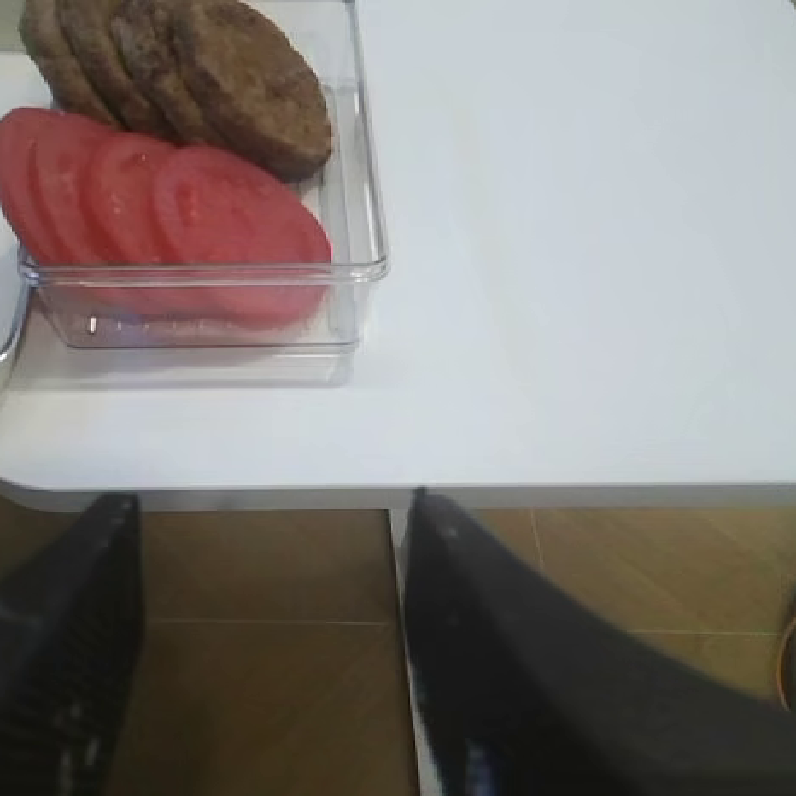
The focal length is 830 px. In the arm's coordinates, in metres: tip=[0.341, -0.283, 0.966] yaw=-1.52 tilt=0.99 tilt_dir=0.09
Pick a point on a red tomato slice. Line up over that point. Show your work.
Red tomato slice: at (224, 209)
Where the gripper would land: (299, 765)
Offset right in the image ≈ -0.026 m
Offset up in the image ≈ 0.202 m
Image right, in the arm's axes = (cos(yaw), sin(yaw)) = (cos(-1.52), sin(-1.52)) = (0.051, -0.999)
Image up, in the arm's axes = (-sin(yaw), cos(yaw)) = (0.999, 0.051)
Move = offset right · image right + offset up · image up = -0.026 · (0.051, -0.999) + 0.202 · (0.999, 0.051) = (0.200, 0.036) m
New position = tip + move = (0.341, -0.283) + (0.200, 0.036) = (0.541, -0.247) m
Length of the move = √(0.200² + 0.036²) = 0.203 m
Lined up already (within 0.02 m)? 0.203 ≥ 0.02, so no
